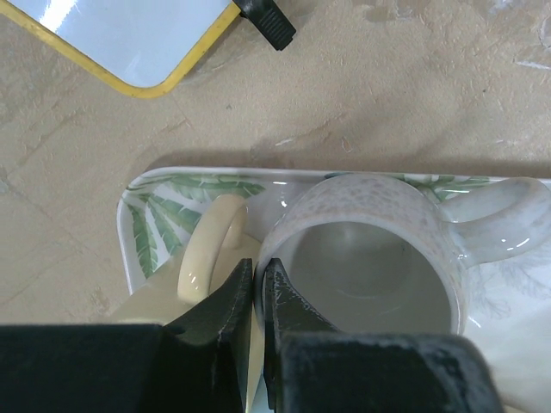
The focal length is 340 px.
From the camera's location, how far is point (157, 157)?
21.8 cm

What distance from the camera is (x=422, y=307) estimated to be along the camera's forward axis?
5.96 inches

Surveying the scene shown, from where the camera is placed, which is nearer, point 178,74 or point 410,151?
point 178,74

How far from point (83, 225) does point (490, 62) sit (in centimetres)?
28.0

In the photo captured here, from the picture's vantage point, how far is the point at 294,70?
187 millimetres

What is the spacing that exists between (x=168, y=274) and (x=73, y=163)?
4.88 inches

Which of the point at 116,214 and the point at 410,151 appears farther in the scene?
the point at 116,214

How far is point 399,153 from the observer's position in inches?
7.67

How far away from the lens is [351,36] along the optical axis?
0.580 ft

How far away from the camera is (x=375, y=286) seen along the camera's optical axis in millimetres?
183

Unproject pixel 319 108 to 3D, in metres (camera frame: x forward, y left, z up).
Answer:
(0.193, -0.023, 0.058)

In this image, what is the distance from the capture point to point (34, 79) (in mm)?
211

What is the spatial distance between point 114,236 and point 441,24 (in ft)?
0.810

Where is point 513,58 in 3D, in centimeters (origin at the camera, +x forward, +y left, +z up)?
(17.0, -12.0, 7.7)

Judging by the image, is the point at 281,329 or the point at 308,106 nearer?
the point at 281,329

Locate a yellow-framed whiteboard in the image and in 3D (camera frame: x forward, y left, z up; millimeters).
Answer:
(130, 44), at (153, 69, 76)

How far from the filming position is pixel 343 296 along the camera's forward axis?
0.189 metres

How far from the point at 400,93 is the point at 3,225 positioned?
0.302 metres
